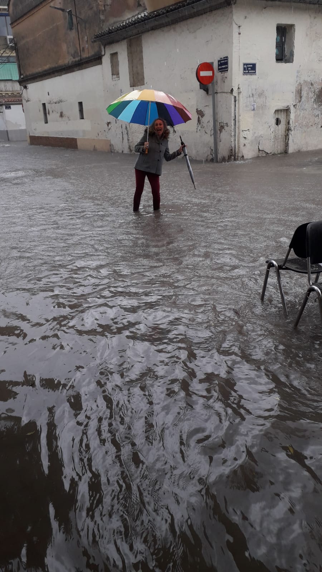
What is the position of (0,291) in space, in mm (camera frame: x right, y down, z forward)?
(-1669, 58, 4797)

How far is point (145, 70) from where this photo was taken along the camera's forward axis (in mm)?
18188

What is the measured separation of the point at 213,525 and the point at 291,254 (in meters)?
4.03

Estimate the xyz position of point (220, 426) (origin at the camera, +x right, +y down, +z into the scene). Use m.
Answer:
(0.34, 0.80, 2.62)

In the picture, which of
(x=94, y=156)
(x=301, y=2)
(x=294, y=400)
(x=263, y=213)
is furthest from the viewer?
(x=94, y=156)

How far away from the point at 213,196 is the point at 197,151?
717 cm

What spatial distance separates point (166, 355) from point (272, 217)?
4.69m

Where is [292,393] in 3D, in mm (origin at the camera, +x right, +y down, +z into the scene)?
(819, 672, 2889)

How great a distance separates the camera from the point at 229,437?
253cm

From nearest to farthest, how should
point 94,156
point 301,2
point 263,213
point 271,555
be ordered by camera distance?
point 271,555, point 263,213, point 301,2, point 94,156

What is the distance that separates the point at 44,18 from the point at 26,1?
9.91 ft

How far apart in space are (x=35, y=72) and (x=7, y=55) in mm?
16199

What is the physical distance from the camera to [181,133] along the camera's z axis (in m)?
16.8

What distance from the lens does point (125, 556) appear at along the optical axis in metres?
1.92

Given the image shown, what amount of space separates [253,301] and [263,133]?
12.4 meters

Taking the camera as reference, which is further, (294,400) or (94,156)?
(94,156)

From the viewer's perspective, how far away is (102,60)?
2098 centimetres

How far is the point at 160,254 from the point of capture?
5.77m

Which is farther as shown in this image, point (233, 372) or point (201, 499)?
point (233, 372)

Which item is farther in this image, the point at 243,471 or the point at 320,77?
the point at 320,77

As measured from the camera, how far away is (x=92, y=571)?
1880 mm

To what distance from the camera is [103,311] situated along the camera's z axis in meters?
4.17

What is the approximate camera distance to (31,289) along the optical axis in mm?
4789
